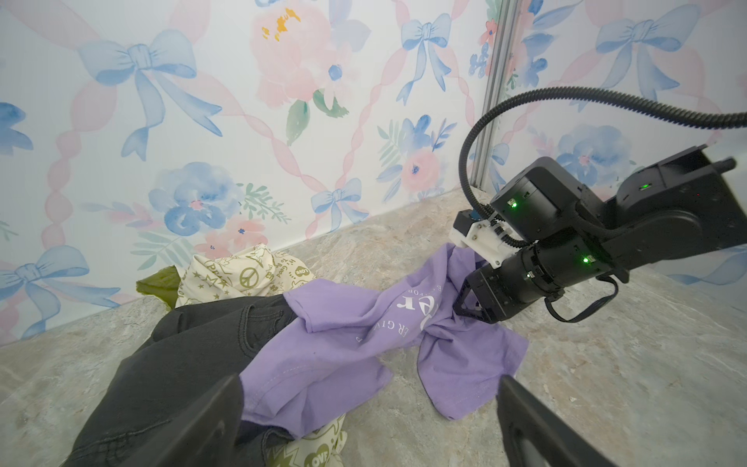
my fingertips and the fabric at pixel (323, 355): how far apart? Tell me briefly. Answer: 18.8 cm from the fingertips.
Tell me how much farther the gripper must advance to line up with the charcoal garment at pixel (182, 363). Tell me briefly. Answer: Looks like 14.6 cm.
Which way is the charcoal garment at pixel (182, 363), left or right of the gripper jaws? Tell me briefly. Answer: Left, that's it.
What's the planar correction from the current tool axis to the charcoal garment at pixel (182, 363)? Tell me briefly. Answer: Shift 20.7 cm to the left and 16.1 cm down.
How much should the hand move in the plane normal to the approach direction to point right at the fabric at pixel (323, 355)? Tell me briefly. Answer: Shift 4.3 cm to the left and 13.1 cm down.
